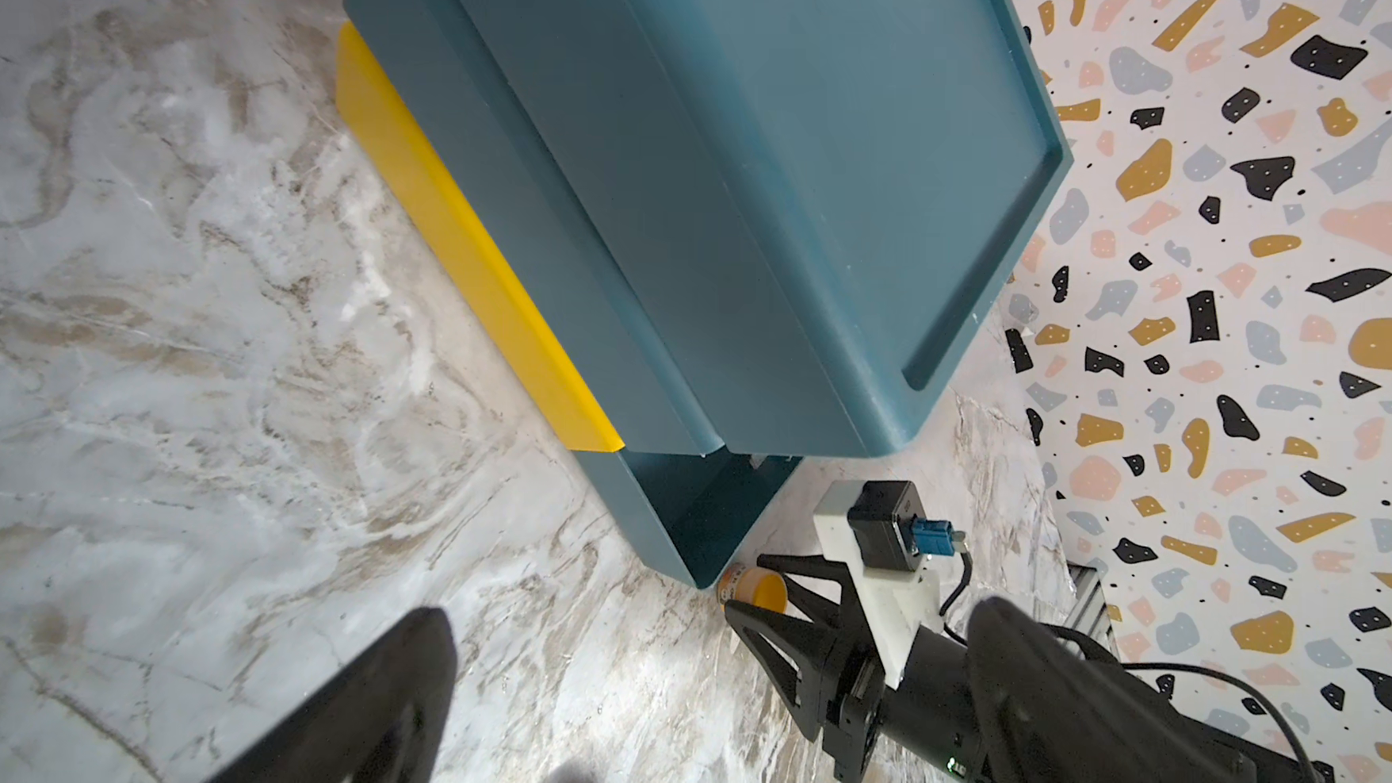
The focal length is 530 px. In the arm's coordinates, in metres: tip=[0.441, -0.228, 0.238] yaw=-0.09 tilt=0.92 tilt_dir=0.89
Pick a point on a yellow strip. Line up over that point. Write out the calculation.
Yellow strip: pixel (372, 106)
Going straight down, the gripper lands at: (449, 532)
Gap right in the picture: about -0.061 m
Gap up in the picture: about 0.169 m
Picture right, in the arm's axes = (cos(yaw), sin(yaw)) = (cos(-0.09), sin(-0.09)) = (0.996, -0.090)
Picture up, in the arm's axes = (-sin(yaw), cos(yaw)) = (0.090, 0.996)
Move = gap right * picture right + gap up * picture up = -0.061 * (0.996, -0.090) + 0.169 * (0.090, 0.996) = (-0.046, 0.174) m
Target = tip + move = (0.441, -0.228) + (-0.046, 0.174) = (0.395, -0.054) m
Length of the move = sqrt((-0.046)^2 + 0.174^2) = 0.180 m
Lined up already (within 0.02 m)? 0.180 >= 0.02, so no
